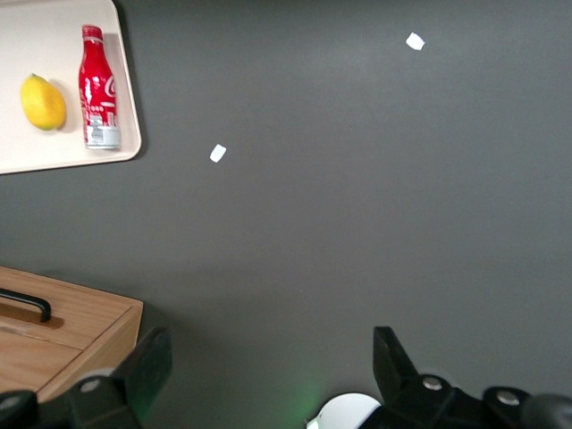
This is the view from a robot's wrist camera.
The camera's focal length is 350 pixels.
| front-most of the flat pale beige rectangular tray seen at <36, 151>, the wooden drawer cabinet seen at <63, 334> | the wooden drawer cabinet |
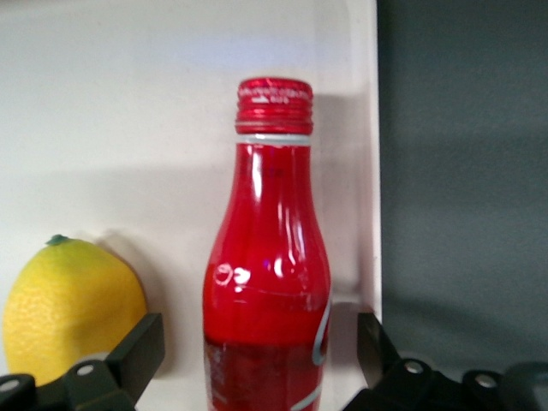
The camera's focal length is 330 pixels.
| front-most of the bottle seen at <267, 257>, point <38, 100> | the bottle seen at <267, 257> |
